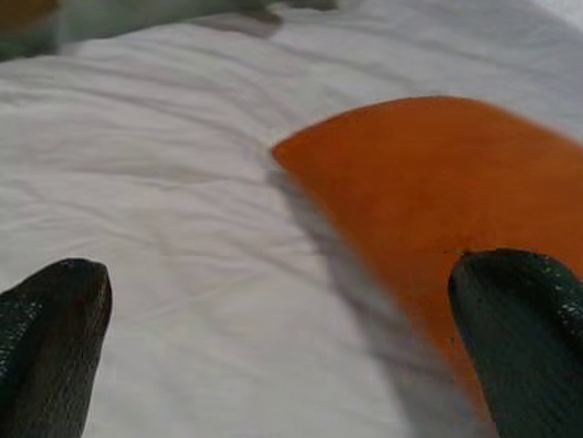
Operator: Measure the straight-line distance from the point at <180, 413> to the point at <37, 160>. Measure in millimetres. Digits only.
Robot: 401
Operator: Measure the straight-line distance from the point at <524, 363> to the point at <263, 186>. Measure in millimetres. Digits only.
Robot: 502
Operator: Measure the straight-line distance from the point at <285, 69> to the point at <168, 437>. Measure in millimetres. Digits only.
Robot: 569
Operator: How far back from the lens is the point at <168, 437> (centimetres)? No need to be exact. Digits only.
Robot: 36
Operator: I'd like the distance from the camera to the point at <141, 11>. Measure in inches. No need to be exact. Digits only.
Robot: 35
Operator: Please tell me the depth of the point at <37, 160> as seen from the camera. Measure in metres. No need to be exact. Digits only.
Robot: 0.63
